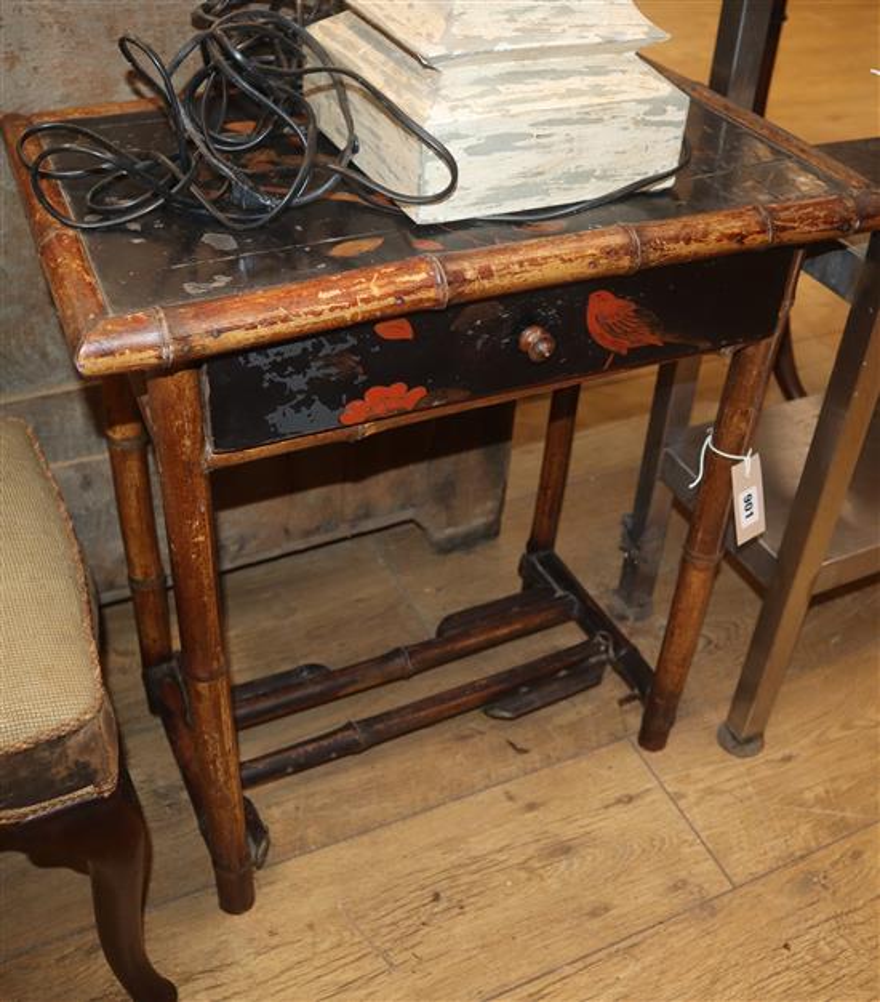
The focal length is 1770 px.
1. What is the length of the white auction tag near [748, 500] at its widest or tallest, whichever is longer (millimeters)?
~81 millimeters
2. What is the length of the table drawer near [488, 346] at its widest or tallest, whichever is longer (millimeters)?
~472 millimeters
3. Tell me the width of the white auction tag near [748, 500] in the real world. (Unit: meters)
~0.028 meters
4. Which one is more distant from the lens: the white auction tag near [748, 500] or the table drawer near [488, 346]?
the white auction tag
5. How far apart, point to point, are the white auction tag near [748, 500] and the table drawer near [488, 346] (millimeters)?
~419 millimeters
